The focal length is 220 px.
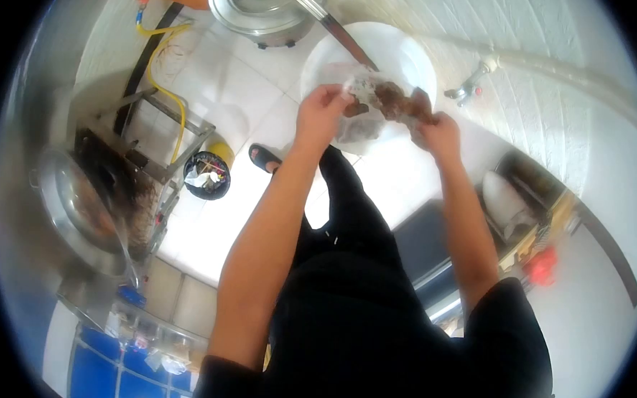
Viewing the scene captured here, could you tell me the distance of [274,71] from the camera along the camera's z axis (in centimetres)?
104.5

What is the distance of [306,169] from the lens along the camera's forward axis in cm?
33.3

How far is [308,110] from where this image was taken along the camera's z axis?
346mm

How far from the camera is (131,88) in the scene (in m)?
0.870

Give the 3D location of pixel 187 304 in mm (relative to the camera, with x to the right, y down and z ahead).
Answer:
(-1414, 1114, 1850)

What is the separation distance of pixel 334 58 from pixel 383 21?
0.342 meters

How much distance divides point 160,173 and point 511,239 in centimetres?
249.6

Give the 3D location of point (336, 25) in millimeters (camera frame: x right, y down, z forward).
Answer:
(48, -505, 493)

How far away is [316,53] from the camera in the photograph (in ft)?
1.883

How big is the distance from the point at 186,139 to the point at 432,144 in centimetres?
146.7

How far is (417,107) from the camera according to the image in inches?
16.78

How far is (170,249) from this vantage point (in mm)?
2002

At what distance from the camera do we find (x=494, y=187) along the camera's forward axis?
180.4 centimetres

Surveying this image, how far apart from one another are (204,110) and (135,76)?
0.574 m

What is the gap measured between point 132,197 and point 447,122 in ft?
3.502

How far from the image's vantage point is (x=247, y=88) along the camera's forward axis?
1.099 m

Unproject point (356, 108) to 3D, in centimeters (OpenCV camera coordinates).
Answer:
(11.4, -27.6, 62.2)

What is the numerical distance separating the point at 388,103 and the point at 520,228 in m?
2.007
